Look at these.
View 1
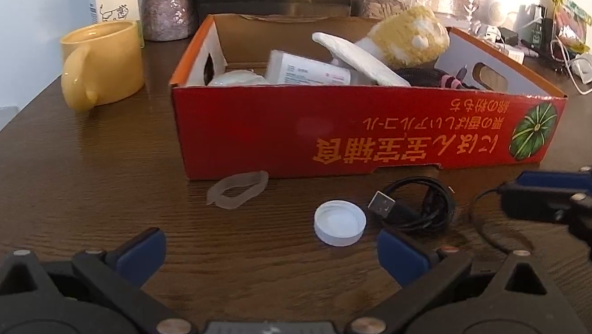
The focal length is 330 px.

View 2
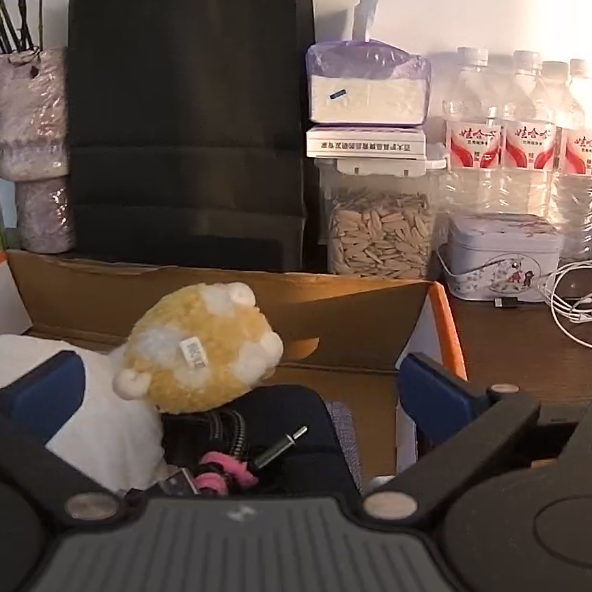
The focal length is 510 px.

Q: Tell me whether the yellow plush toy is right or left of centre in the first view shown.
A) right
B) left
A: A)
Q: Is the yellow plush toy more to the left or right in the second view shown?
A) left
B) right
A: A)
